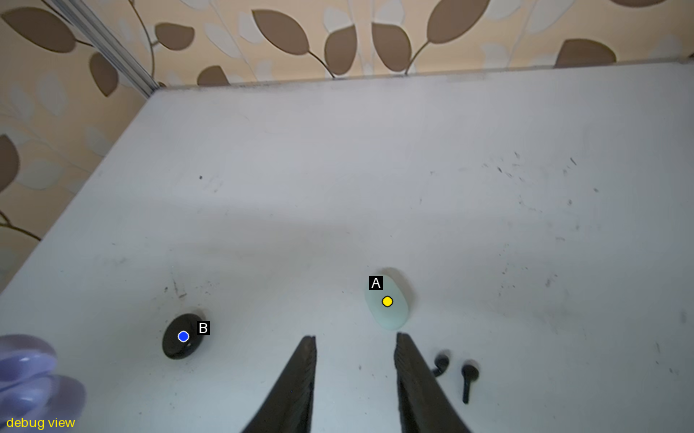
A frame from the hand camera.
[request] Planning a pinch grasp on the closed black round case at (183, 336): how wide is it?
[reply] 1.9 in.
